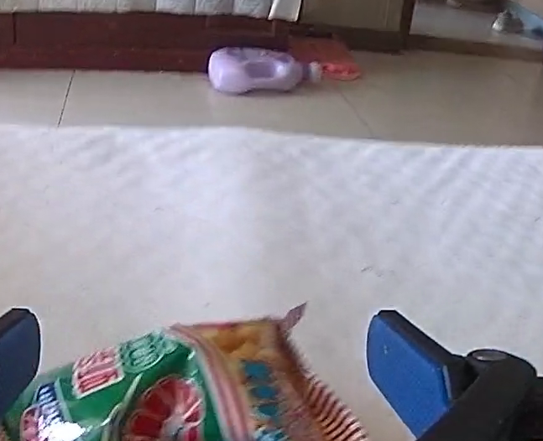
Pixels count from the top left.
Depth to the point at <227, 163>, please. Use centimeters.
roughly 44.7 centimeters
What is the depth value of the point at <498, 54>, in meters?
roughly 2.557 meters
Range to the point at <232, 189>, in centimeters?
roughly 42.0 centimeters
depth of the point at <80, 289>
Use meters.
roughly 0.319 meters
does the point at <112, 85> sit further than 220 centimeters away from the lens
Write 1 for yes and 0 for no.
0
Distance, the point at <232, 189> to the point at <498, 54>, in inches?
roughly 97.2 inches
